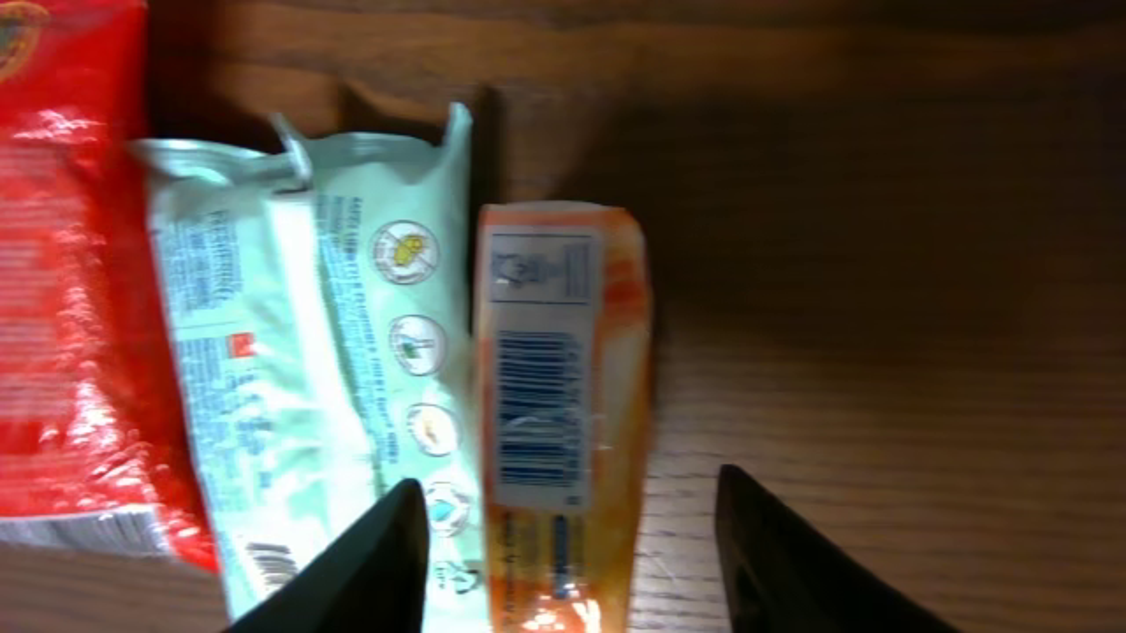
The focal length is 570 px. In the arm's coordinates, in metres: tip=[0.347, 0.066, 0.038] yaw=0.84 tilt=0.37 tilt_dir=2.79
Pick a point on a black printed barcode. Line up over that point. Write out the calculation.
Black printed barcode: pixel (541, 378)
Where the gripper would land: (556, 523)
Offset right in the image ≈ -0.002 m
Offset up in the image ≈ 0.025 m
Image right, in the arm's axes = (cos(yaw), sin(yaw)) = (cos(0.84), sin(0.84)) = (0.667, 0.745)
Image up, in the arm's axes = (-sin(yaw), cos(yaw)) = (-0.745, 0.667)
Move = offset right × image right + offset up × image up = -0.002 × (0.667, 0.745) + 0.025 × (-0.745, 0.667) = (-0.020, 0.015) m
Goal = tip + move = (0.347, 0.066) + (-0.020, 0.015) = (0.327, 0.081) m
Length of the move = √((-0.020)² + 0.015²) = 0.025 m
Lined up before moving (within 0.02 m)? 0.025 ≥ 0.02, so no
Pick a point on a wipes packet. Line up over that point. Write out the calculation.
Wipes packet: pixel (565, 308)
Where the gripper would land: (556, 523)
Offset right in the image ≈ 0.002 m
Offset up in the image ≈ 0.037 m
Image right, in the arm's axes = (cos(yaw), sin(yaw)) = (cos(0.84), sin(0.84)) = (0.667, 0.745)
Image up, in the arm's axes = (-sin(yaw), cos(yaw)) = (-0.745, 0.667)
Move = offset right × image right + offset up × image up = 0.002 × (0.667, 0.745) + 0.037 × (-0.745, 0.667) = (-0.026, 0.026) m
Goal = tip + move = (0.347, 0.066) + (-0.026, 0.026) = (0.321, 0.092) m
Length of the move = √((-0.026)² + 0.026²) = 0.037 m
Lined up before moving (within 0.02 m)? 0.037 ≥ 0.02, so no
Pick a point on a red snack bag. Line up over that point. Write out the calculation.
Red snack bag: pixel (99, 493)
Where the gripper would land: (556, 523)
Offset right in the image ≈ -0.112 m
Offset up in the image ≈ -0.010 m, ignoring height (the point only appears above the landing spot because of the viewpoint)
Image right, in the arm's axes = (cos(yaw), sin(yaw)) = (cos(0.84), sin(0.84)) = (0.667, 0.745)
Image up, in the arm's axes = (-sin(yaw), cos(yaw)) = (-0.745, 0.667)
Move = offset right × image right + offset up × image up = -0.112 × (0.667, 0.745) + (-0.010) × (-0.745, 0.667) = (-0.067, -0.090) m
Goal = tip + move = (0.347, 0.066) + (-0.067, -0.090) = (0.280, -0.024) m
Length of the move = √((-0.067)² + (-0.090)²) = 0.112 m
Lined up before moving (within 0.02 m)? 0.112 ≥ 0.02, so no
